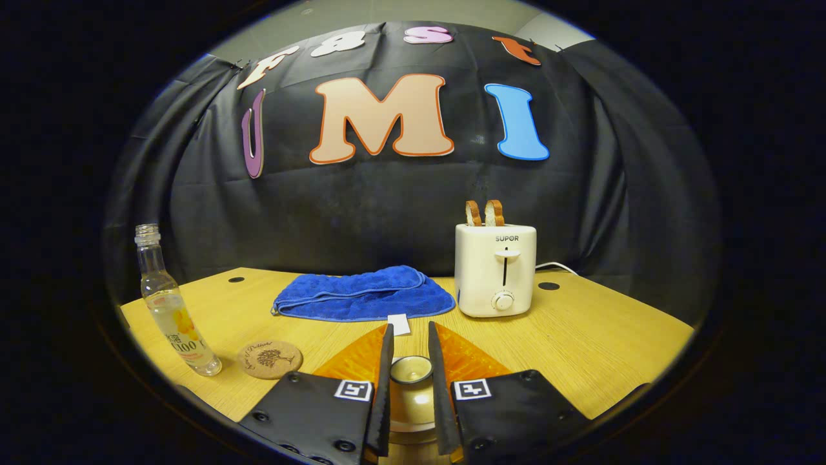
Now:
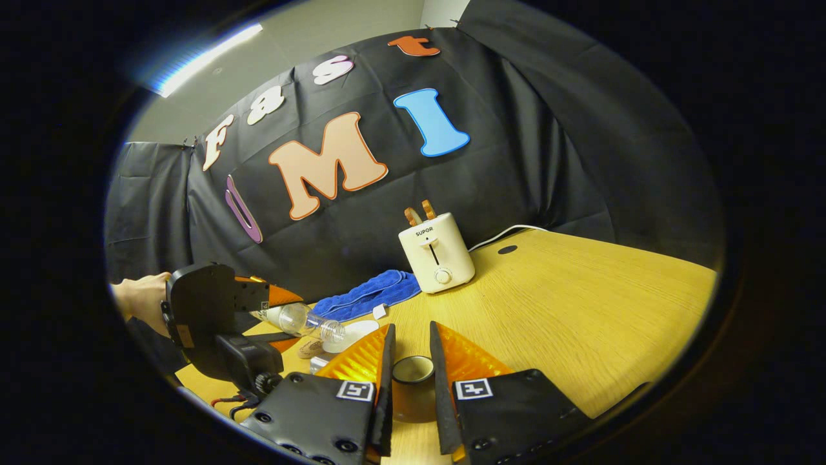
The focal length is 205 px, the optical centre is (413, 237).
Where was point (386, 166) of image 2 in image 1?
[453, 144]
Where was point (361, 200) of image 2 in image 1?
[406, 170]
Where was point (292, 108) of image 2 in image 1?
[368, 52]
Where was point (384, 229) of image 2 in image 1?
[419, 214]
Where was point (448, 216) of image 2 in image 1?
[533, 230]
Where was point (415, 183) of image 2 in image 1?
[477, 177]
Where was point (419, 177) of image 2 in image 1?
[484, 172]
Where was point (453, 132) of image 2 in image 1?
[535, 142]
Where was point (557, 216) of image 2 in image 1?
[590, 265]
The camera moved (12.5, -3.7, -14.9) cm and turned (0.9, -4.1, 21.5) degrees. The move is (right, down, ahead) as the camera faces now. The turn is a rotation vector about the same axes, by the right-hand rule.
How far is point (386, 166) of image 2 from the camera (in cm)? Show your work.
Match in image 1: (453, 144)
Lens distortion: too large to triangulate
Estimated depth ≈ 65.4 cm
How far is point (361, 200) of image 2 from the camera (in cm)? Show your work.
Match in image 1: (406, 170)
Lens distortion: too large to triangulate
Estimated depth ≈ 67.1 cm
